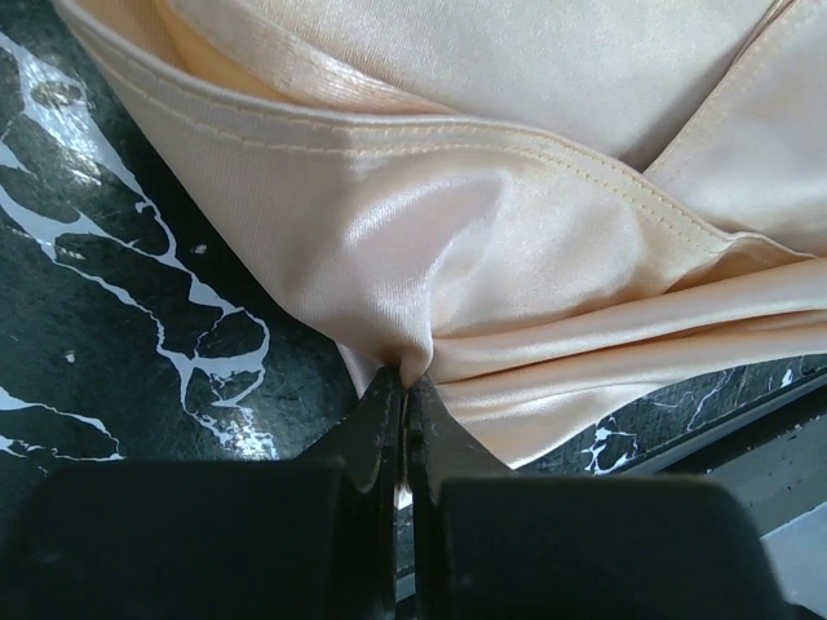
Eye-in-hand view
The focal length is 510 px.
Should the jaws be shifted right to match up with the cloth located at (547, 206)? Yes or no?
yes
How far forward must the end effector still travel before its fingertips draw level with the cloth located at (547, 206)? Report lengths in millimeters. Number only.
28
